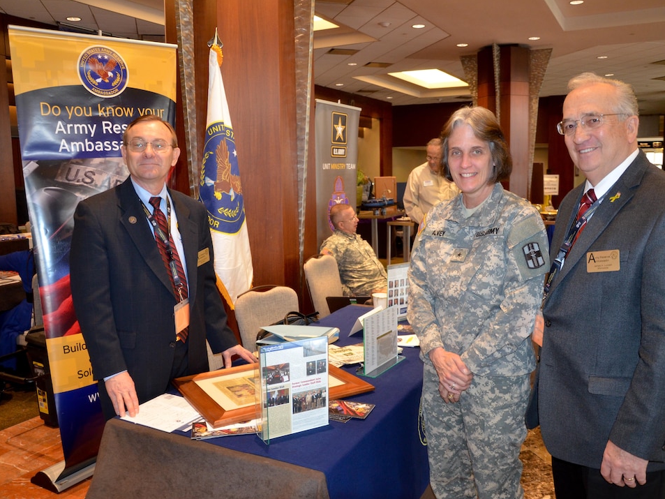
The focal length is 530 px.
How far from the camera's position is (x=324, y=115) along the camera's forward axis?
17.0 ft

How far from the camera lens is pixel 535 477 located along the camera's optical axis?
2.79 m

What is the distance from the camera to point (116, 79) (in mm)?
2795

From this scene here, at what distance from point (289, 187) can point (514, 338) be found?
8.13 feet

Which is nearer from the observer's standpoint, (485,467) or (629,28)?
(485,467)

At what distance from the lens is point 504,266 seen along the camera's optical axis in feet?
5.45

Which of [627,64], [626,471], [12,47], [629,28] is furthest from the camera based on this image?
[627,64]

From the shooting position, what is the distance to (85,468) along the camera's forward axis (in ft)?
9.34

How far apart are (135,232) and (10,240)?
463 cm

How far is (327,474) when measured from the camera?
133cm

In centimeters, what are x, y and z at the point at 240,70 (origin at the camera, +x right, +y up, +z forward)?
(-61, 119, 357)

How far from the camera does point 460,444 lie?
1.78 metres

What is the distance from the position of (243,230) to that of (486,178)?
198 cm

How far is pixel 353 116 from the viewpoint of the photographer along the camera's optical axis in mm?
5710

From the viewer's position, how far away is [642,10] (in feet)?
24.0

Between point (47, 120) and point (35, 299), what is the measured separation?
1.61 m

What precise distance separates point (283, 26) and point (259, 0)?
0.23 meters

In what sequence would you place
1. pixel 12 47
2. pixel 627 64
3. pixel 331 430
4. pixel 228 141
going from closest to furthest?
pixel 331 430 < pixel 12 47 < pixel 228 141 < pixel 627 64

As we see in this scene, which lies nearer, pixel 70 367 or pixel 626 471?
pixel 626 471

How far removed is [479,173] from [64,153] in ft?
6.62

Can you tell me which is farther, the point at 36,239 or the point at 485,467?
the point at 36,239

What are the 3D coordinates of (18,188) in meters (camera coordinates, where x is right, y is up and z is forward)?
(-4.65, 0.90, 7.98)

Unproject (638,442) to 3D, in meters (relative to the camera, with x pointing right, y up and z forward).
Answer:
(0.74, -0.47, 1.27)
